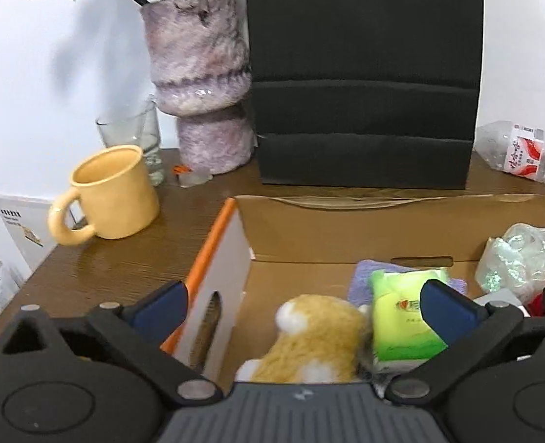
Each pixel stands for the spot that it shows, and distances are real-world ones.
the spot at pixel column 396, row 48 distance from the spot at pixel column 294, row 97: 12.5 cm
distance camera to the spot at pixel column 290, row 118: 40.7 cm
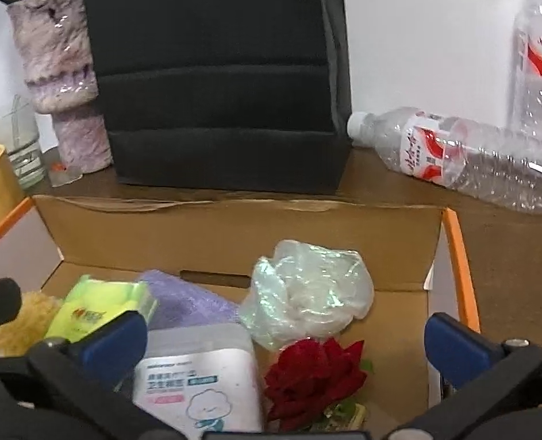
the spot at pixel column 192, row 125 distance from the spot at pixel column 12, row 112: 26.7 cm
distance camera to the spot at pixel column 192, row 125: 41.8 cm
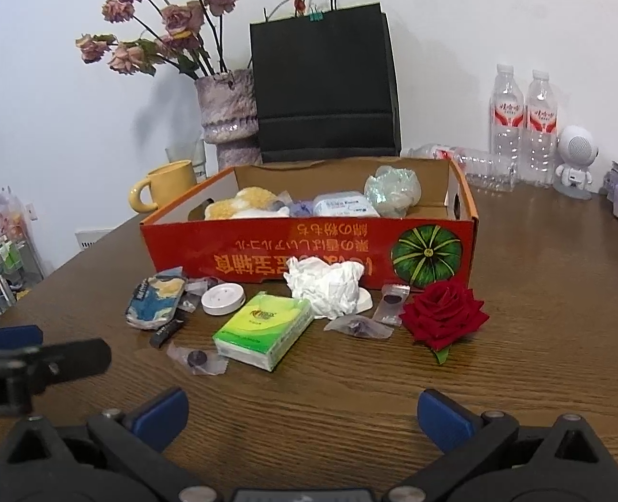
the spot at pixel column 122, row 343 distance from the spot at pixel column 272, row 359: 15.9 cm
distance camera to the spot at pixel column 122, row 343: 29.1 cm
